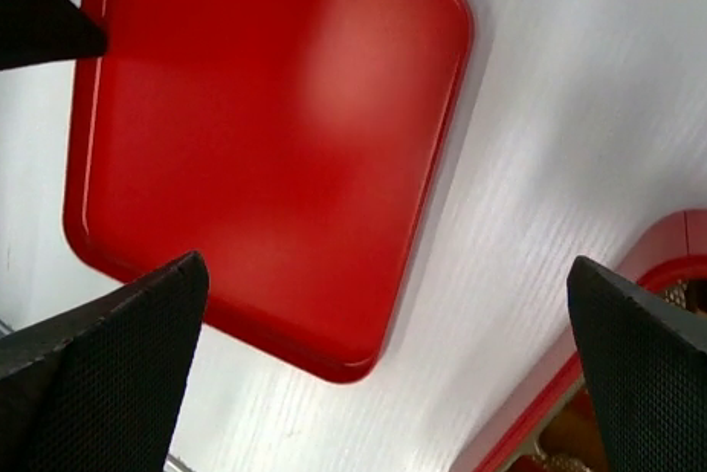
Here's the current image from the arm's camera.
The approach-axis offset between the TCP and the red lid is 12.0 cm.
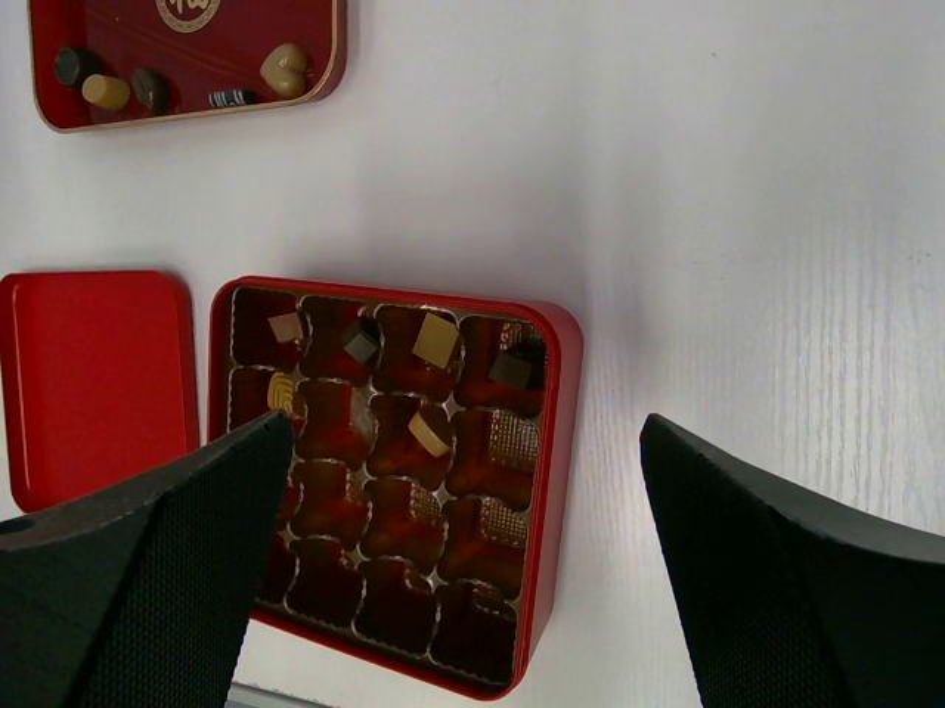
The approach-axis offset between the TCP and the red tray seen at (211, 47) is 28.3 cm.
